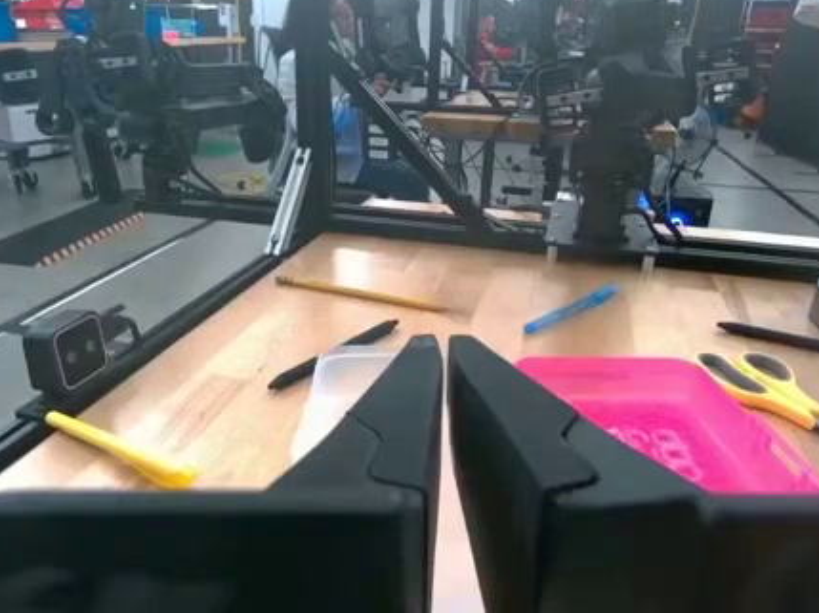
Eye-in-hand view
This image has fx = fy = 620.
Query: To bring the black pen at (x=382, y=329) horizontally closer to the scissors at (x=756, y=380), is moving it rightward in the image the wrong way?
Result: no
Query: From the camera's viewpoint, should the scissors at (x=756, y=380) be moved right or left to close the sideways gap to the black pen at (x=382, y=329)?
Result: left
